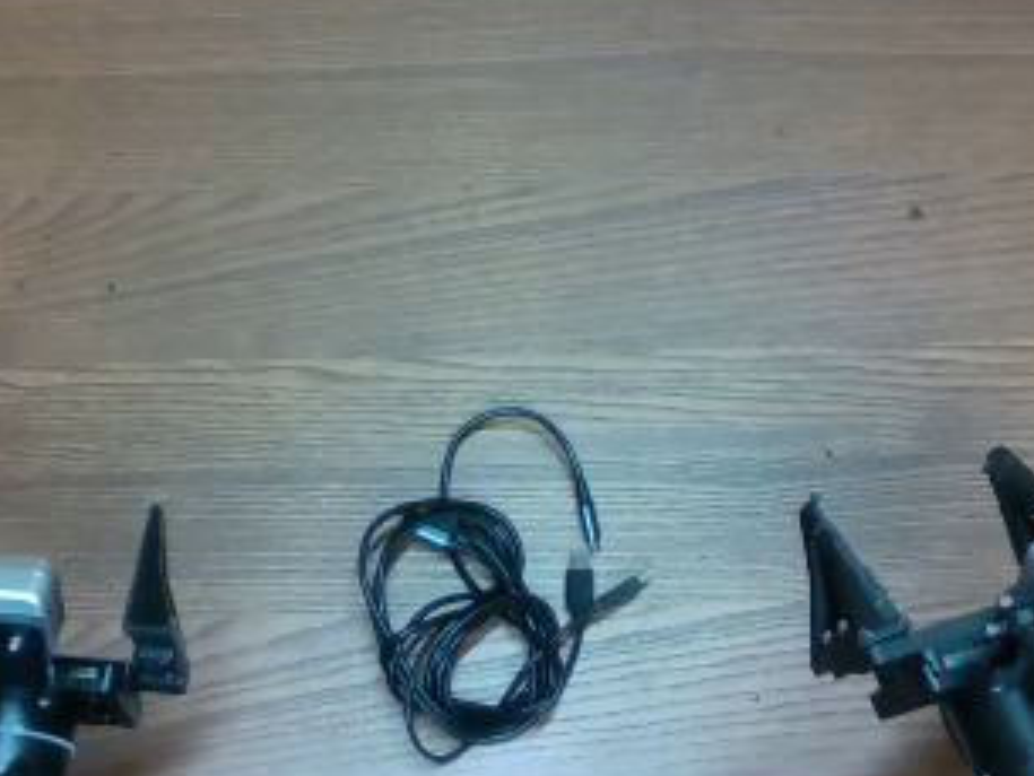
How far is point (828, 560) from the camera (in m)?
0.711
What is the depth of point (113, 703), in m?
0.706
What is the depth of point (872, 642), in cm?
67.5
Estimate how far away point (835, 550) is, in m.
0.710
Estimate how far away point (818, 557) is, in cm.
73.1
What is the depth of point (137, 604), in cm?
70.9
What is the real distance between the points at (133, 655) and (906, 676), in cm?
34.8
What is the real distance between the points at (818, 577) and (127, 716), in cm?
33.1
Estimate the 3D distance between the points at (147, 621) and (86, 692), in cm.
4.1
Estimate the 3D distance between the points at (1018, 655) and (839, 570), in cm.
8.4
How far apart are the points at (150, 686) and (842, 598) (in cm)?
32.8
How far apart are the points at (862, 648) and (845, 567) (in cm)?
4.3
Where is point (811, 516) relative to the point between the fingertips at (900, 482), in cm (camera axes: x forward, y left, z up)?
-1.7, 4.7, -1.5
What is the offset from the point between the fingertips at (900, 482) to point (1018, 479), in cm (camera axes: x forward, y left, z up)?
-1.1, -5.3, 0.2
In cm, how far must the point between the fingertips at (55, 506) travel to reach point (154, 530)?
5.6
